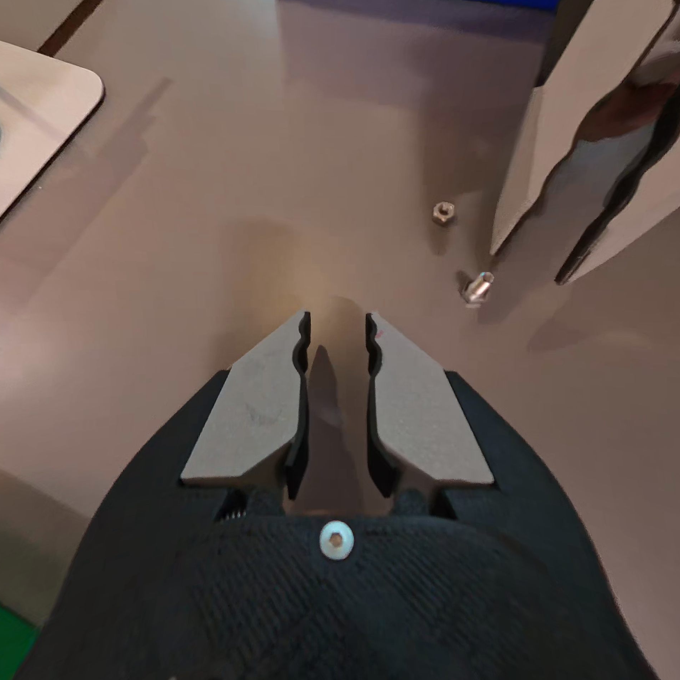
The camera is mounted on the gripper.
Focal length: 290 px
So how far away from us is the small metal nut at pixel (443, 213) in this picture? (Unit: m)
The camera is 0.197 metres from the small metal nut at pixel (443, 213).
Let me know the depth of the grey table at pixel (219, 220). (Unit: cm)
Looks like 20.5 centimetres.
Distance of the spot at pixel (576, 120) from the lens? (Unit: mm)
Maybe 112 millimetres.
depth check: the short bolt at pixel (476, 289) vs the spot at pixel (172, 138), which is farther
The spot at pixel (172, 138) sits farther back.
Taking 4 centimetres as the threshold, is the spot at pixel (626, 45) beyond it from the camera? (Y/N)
Y.
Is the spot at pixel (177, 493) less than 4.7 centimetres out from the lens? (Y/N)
N.
